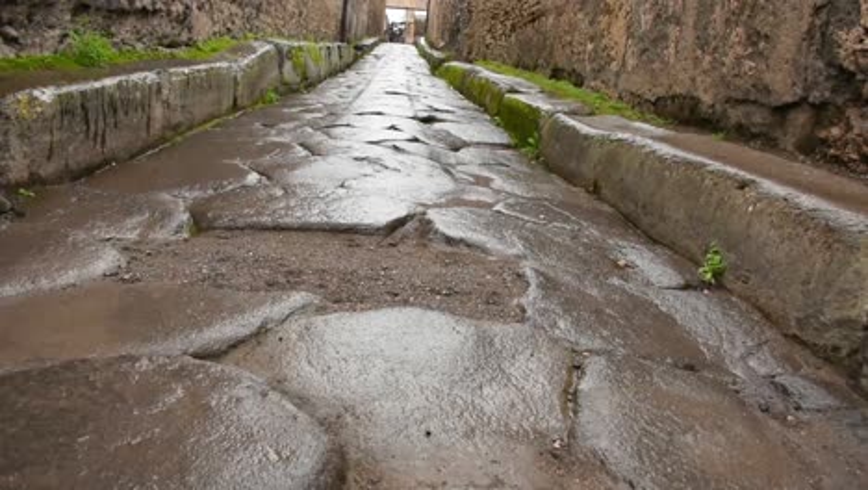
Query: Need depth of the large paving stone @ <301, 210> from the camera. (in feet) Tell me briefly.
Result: 9.2 feet, roughly.
